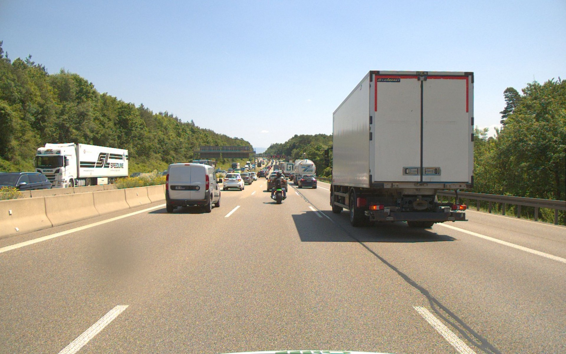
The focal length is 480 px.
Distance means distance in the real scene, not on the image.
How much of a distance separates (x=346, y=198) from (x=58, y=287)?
12.4m

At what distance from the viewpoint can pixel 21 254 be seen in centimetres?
896

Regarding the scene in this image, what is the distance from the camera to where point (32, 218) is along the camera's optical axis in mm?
12383

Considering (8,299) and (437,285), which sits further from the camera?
(437,285)

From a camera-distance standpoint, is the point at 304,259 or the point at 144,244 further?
the point at 144,244

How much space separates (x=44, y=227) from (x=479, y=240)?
1119 centimetres

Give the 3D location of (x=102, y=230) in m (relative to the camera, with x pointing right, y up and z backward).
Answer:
(-4.96, -1.44, -12.75)

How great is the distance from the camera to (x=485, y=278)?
714 centimetres

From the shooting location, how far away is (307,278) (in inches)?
280

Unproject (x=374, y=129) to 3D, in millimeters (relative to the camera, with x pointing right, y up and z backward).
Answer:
(2049, 1002, -11220)

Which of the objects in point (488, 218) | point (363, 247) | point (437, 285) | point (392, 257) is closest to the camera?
point (437, 285)

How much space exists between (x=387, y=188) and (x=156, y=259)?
24.4 feet

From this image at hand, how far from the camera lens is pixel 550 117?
2726cm

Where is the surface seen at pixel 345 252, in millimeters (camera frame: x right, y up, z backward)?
(1161, -1490, -9550)

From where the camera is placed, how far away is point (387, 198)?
11678 mm

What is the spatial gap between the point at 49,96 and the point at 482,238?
75096mm

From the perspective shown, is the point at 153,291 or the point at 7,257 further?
the point at 7,257

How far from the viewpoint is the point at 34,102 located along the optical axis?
71.9m

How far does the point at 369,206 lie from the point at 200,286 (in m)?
7.58

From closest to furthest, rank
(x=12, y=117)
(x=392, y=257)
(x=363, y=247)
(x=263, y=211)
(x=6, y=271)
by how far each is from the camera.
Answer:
1. (x=6, y=271)
2. (x=392, y=257)
3. (x=363, y=247)
4. (x=263, y=211)
5. (x=12, y=117)

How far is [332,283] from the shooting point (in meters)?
6.83

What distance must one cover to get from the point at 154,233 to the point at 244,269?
5.19 metres

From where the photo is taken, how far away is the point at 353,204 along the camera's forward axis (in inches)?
572
